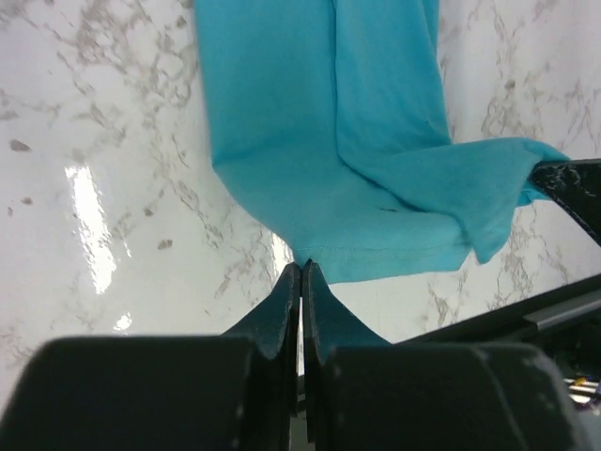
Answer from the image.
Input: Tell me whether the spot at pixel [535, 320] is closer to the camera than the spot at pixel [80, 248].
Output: no
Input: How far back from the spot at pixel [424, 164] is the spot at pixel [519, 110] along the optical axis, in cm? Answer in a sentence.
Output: Subtracting the depth of the spot at pixel [424, 164] from that of the spot at pixel [519, 110] gives 10.8 cm.
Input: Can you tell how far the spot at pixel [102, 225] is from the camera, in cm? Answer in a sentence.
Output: The spot at pixel [102, 225] is at a depth of 24.6 cm.
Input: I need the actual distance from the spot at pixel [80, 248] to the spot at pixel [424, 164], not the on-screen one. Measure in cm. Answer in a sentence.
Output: The estimated distance from the spot at pixel [424, 164] to the spot at pixel [80, 248] is 23.7 cm.
